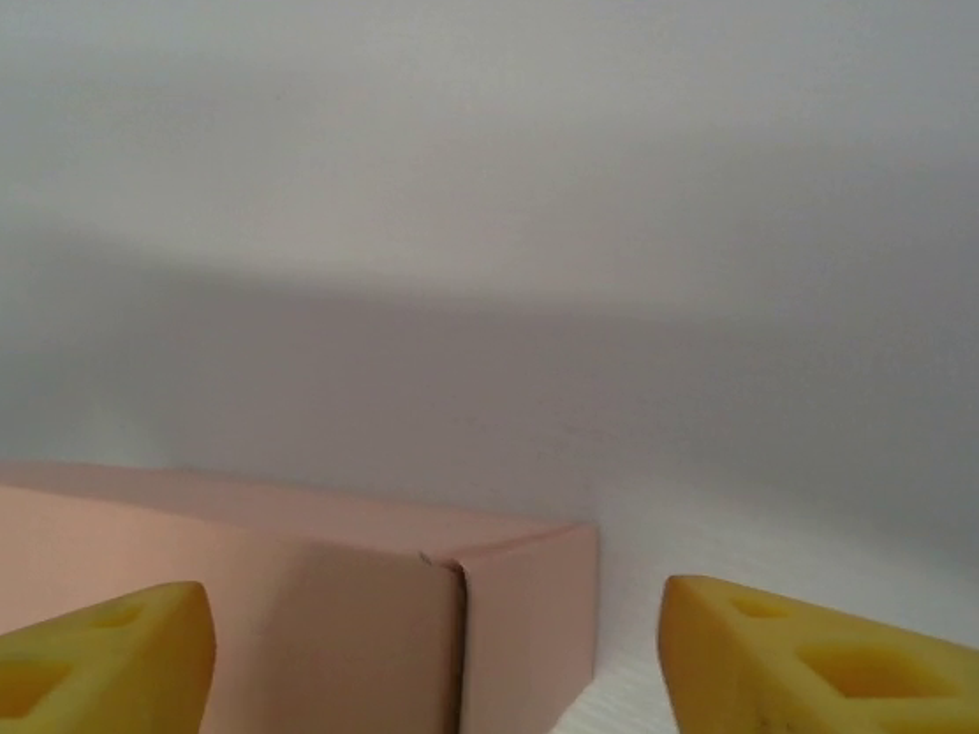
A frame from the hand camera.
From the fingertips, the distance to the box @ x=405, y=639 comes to 0.005 meters.
